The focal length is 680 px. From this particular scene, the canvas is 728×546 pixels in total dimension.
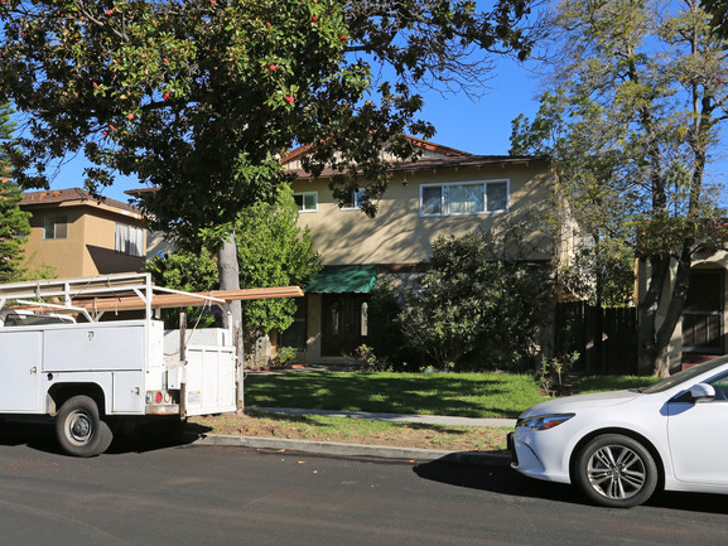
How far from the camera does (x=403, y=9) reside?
1058 centimetres

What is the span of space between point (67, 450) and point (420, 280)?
1061 centimetres

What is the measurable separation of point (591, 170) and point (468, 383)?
19.5 ft

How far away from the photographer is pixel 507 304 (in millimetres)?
16789

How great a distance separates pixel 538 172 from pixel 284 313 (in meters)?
8.35

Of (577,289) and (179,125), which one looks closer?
(179,125)

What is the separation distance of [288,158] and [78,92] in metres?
12.8

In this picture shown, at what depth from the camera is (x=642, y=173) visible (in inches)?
588

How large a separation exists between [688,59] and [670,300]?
5891mm

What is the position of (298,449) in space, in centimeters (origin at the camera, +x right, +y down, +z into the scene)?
(-88, 236, 908)

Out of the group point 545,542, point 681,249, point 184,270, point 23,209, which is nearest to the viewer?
point 545,542

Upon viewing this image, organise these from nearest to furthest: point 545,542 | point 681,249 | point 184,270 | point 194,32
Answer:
1. point 545,542
2. point 194,32
3. point 681,249
4. point 184,270

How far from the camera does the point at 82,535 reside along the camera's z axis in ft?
17.4

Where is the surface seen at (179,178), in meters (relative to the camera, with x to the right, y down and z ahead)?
(-2.52, -1.29, 9.31)

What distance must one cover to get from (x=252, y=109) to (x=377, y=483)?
498 cm

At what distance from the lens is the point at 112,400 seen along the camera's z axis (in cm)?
831

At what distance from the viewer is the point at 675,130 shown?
14458 millimetres

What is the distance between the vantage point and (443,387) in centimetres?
1374

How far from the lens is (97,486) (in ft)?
23.0

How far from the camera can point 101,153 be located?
385 inches

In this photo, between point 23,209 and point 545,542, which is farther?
point 23,209

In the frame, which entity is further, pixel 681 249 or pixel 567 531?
pixel 681 249

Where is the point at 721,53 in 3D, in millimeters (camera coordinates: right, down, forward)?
(7877, -4843, 14837)
